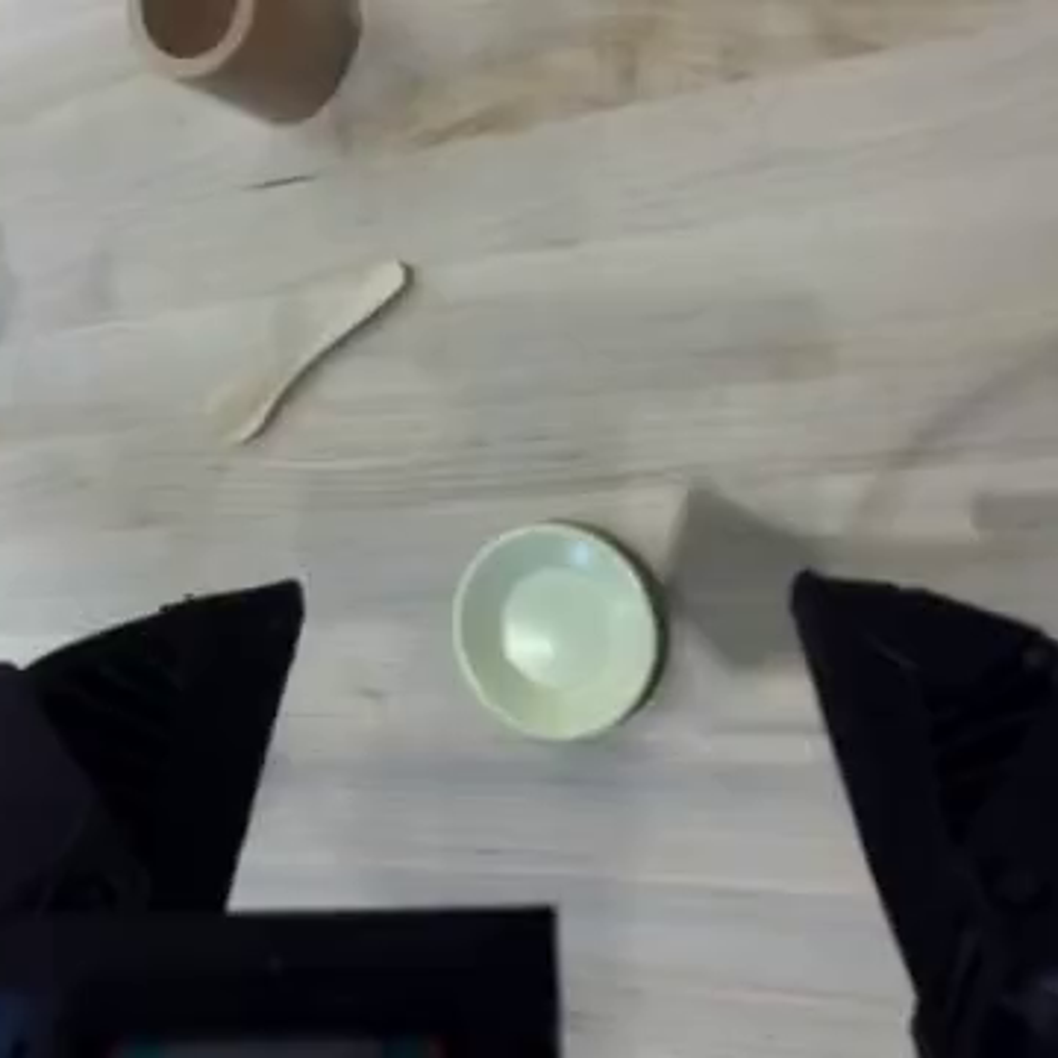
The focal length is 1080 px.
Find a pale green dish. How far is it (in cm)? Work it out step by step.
Location: (559, 624)
Endpoints: (558, 521), (558, 739)
Size in the image = 739 - 521 = 218 px
True size ≈ 8.0 cm
Distance = focal length × true size / size in the image = 1080 × 8.0 / 218 = 39.6 cm
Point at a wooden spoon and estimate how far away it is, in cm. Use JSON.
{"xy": [307, 336], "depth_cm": 43.6}
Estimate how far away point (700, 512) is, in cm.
37.9
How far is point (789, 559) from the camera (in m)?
0.369
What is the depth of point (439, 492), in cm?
41.9
